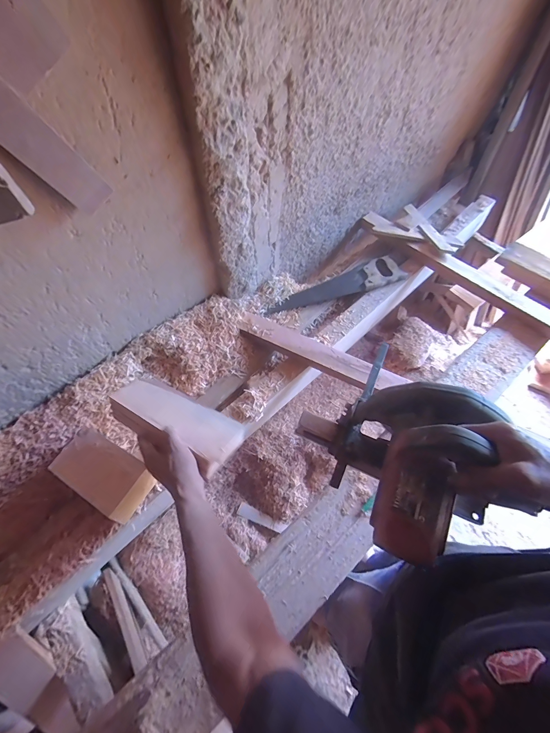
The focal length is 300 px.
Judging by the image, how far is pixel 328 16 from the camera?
544 millimetres

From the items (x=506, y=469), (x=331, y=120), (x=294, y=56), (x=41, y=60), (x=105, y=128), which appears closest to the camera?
(x=506, y=469)

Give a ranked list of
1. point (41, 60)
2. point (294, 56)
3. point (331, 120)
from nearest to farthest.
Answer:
1. point (41, 60)
2. point (294, 56)
3. point (331, 120)

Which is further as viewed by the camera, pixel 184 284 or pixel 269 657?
pixel 184 284

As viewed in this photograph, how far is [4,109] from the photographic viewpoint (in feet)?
1.21

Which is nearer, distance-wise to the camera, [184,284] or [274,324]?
[184,284]

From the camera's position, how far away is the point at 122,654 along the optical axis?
736mm

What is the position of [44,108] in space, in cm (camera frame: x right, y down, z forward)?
(-31.4, -35.2, 40.6)

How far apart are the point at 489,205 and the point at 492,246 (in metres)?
0.18

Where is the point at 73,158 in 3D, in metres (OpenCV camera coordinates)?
(-0.297, -0.307, 0.437)

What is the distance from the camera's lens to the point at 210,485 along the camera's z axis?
1221 mm

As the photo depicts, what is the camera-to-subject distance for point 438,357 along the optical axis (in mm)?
1600

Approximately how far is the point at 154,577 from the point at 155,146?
124.2 centimetres

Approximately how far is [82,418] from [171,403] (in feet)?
0.93

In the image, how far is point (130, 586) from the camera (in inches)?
39.60

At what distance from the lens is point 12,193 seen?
1.058ft

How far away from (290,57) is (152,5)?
0.26 metres

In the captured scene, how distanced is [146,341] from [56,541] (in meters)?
0.46

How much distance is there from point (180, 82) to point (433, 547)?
2.500 ft

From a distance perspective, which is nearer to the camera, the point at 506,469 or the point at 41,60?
the point at 506,469

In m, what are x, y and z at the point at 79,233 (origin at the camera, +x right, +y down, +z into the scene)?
(-0.348, -0.236, 0.528)

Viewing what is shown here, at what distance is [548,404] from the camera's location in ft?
5.02

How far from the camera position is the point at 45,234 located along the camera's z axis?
498 millimetres
